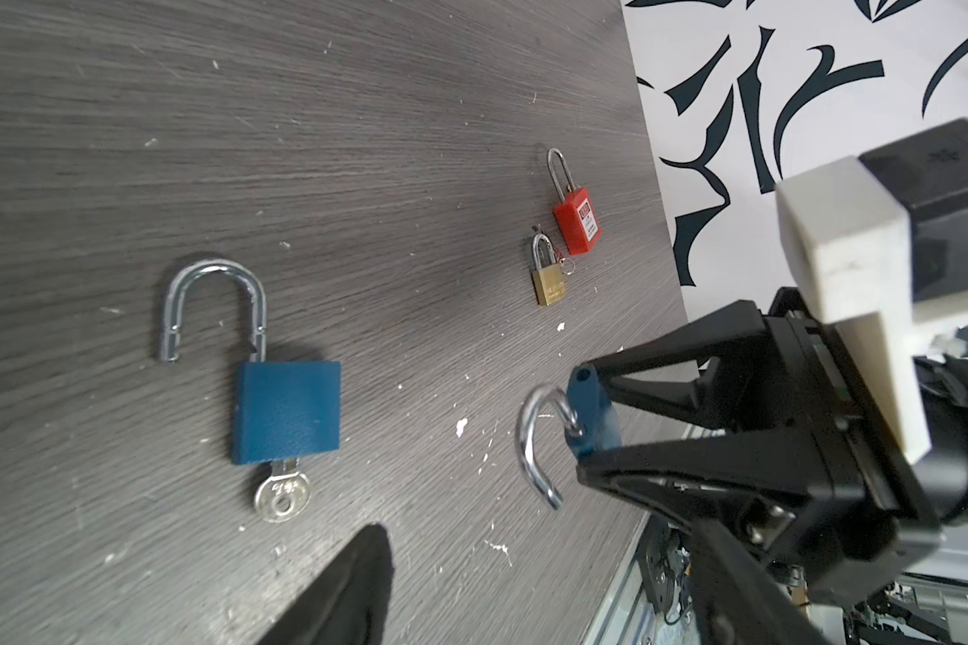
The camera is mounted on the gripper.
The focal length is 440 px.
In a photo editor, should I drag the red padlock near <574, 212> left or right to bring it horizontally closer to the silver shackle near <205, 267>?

left

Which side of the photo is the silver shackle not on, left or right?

right

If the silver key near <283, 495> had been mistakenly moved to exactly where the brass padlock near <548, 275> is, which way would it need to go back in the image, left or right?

left

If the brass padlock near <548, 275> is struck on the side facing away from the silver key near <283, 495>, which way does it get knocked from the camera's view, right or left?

left

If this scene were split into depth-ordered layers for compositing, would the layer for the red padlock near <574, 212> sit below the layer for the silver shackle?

yes

